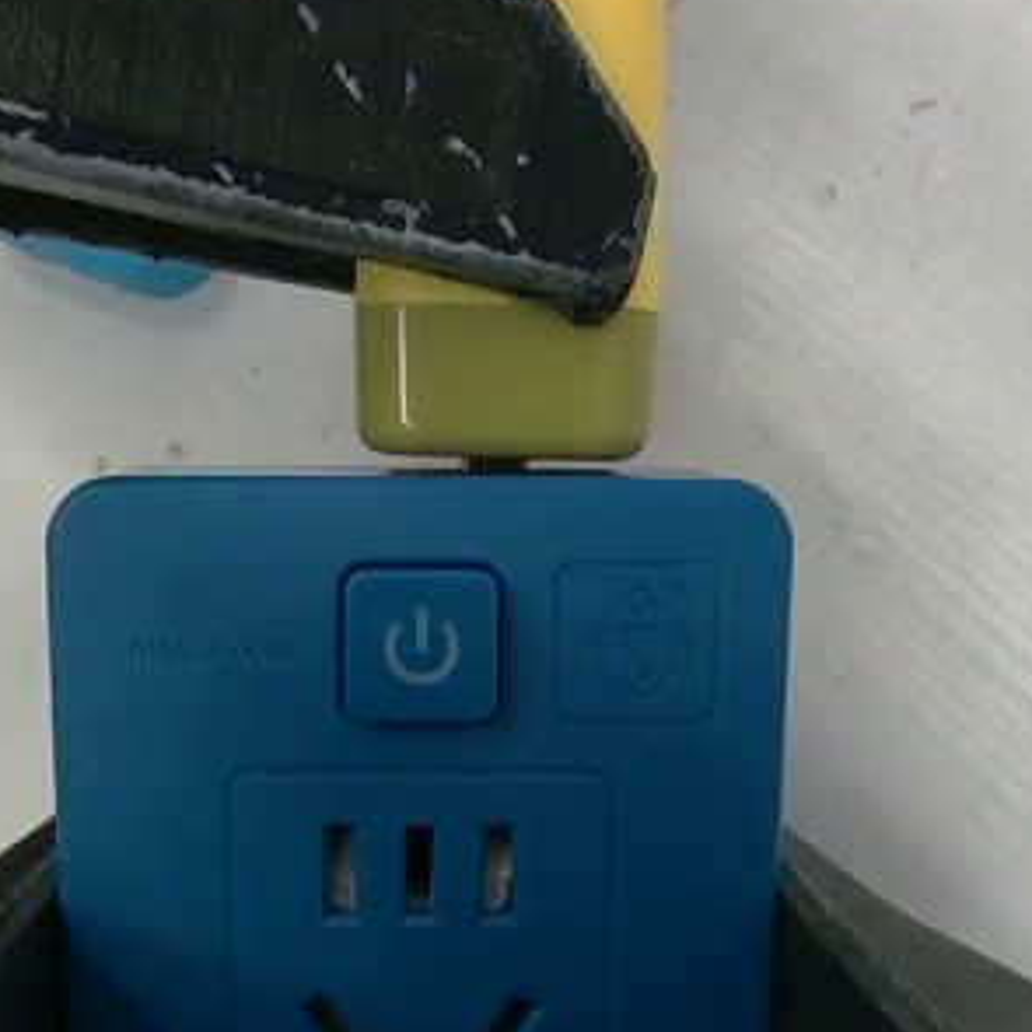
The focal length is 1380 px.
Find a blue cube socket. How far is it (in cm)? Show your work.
Location: (418, 750)
Edges: (61, 825), (778, 825)
Size in pixels = 778 - 61 = 717 px
Physical size ≈ 5.7 cm
Depth = focal length * physical size / size in pixels = 1380 * 5.7 / 717 = 11.0 cm
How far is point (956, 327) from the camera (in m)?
0.203
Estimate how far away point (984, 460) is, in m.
0.201
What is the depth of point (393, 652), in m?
0.106
